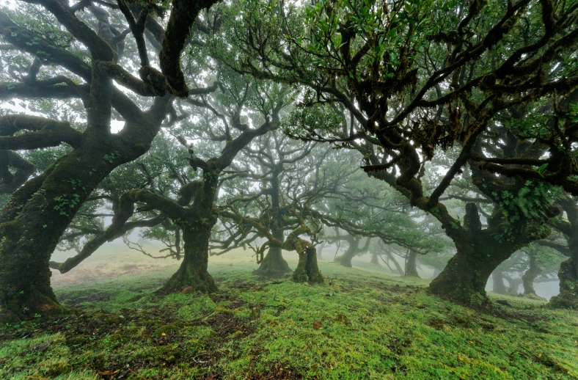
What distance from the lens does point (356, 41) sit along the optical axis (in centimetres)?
746

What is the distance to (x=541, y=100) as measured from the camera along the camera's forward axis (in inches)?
241

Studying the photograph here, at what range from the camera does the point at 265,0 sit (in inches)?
269

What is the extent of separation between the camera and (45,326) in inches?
182

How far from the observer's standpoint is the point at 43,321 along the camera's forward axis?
192 inches

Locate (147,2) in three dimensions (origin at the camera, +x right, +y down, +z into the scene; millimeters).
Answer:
(-3049, -4026, 4328)

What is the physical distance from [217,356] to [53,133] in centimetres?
958

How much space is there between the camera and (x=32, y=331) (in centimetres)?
436

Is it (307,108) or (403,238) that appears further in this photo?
(403,238)

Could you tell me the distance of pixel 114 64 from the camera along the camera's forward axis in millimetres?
7449

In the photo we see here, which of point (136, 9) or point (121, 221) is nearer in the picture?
point (136, 9)

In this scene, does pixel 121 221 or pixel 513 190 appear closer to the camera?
pixel 513 190

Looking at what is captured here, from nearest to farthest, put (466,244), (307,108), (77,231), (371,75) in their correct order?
(371,75) < (307,108) < (466,244) < (77,231)

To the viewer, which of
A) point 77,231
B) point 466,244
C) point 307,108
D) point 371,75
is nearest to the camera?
point 371,75

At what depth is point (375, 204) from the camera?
19.6 meters

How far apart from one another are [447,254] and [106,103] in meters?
37.7

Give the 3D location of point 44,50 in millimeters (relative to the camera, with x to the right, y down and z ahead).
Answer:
(-9130, -5215, 7520)

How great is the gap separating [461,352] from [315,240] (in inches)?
271

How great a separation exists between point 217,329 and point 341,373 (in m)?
3.05

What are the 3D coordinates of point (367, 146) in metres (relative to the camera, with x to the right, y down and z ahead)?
(3.19, -1.78, 8.23)

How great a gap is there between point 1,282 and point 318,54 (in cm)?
905

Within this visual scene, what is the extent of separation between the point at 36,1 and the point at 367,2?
11435 millimetres

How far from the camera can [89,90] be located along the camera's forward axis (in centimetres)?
869
